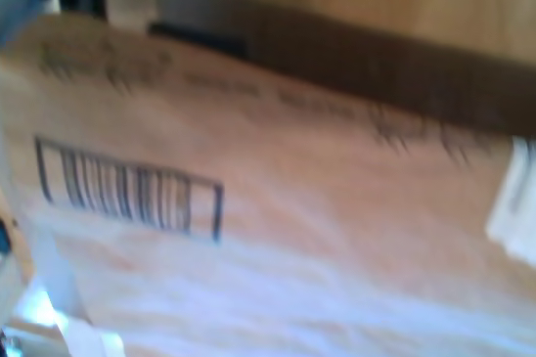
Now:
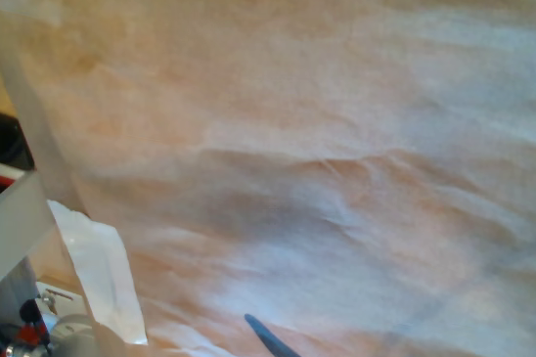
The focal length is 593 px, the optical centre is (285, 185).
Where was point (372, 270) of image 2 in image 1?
out of view
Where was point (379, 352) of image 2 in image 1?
out of view
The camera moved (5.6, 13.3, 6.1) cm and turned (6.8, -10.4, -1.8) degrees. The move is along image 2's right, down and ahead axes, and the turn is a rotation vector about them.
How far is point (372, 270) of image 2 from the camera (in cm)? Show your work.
Same point in image 1: out of view, so can't triangulate
Depth by eye ≈ 30.7 cm
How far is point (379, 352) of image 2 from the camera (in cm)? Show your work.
Same point in image 1: out of view, so can't triangulate
Depth by eye ≈ 34.6 cm
